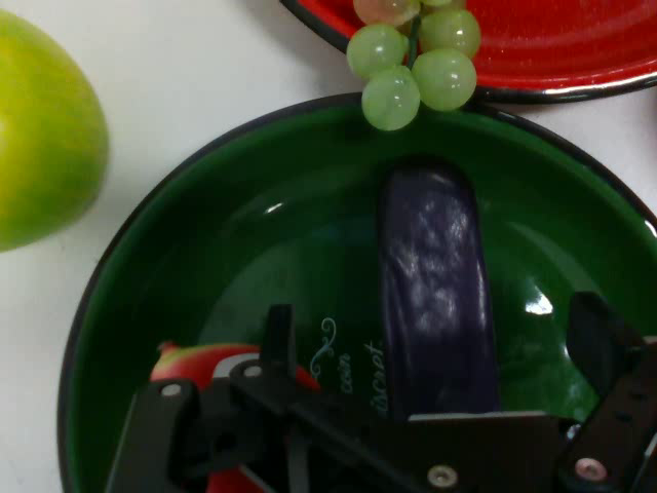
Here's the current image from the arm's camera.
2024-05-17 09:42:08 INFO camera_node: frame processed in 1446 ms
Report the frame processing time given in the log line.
The frame was processed in 1446 ms.

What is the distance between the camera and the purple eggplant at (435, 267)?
about 20.3 centimetres

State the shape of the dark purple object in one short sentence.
It is long and narrow with rounded edges.

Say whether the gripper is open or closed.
It is open.

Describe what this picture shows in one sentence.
A robot gripper is above a green dish holding a dark purple eggplant-like object and a red object, with green grapes, a red dish and a round green fruit nearby on a white surface.

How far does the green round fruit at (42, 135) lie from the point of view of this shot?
about 18.6 centimetres

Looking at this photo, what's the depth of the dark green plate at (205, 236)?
about 23.1 centimetres

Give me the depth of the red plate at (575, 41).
about 23.1 centimetres

